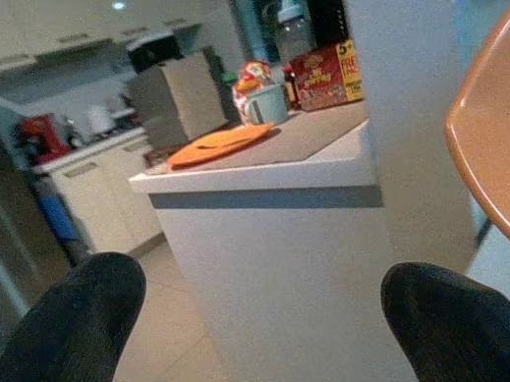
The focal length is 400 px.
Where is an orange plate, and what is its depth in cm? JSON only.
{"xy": [216, 144], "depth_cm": 79.0}
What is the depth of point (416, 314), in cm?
8.9
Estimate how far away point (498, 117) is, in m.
0.19
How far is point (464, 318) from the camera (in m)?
0.07
